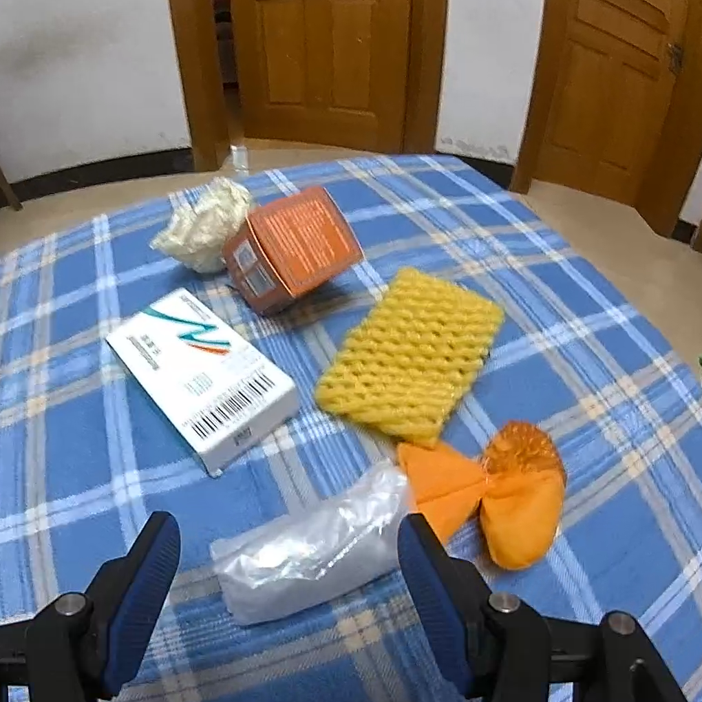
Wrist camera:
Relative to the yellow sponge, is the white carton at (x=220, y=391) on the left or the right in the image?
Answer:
Left.
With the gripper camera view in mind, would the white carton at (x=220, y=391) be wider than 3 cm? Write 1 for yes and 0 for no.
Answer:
1
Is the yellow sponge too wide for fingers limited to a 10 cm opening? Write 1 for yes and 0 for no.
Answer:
0
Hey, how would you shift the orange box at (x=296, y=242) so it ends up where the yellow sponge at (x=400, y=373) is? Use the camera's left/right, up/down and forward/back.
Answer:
Right 4.4 cm, down 6.1 cm, back 0.8 cm.
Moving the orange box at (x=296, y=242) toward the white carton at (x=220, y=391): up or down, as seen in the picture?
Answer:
Down.
